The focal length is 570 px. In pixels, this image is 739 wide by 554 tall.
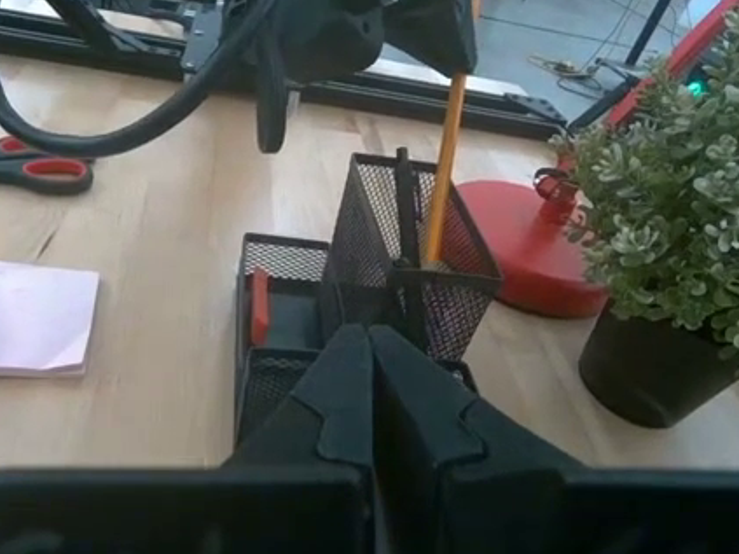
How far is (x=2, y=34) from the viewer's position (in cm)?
50.3

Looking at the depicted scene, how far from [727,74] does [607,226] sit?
93 mm

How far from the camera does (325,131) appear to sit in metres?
0.555

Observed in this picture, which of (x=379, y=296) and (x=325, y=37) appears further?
(x=379, y=296)

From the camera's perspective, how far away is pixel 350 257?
297 mm

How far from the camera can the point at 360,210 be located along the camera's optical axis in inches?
11.26

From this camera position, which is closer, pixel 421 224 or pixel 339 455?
pixel 339 455

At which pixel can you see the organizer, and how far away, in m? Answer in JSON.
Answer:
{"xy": [352, 294], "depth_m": 0.289}

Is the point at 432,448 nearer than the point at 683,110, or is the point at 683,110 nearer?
the point at 432,448

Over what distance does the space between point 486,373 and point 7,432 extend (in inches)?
10.15

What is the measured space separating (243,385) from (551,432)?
0.180m

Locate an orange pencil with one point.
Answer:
(444, 161)

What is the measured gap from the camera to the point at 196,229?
0.380 metres

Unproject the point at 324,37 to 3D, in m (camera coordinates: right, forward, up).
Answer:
(-0.018, 0.210, 0.091)

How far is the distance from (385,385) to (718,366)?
0.282m

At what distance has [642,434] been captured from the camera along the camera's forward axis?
34.7 cm

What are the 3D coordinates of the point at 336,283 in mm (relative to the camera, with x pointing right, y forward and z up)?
(-20, 318, -4)

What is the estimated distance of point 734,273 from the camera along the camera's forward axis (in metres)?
0.235

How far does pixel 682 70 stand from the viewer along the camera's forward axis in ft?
1.466
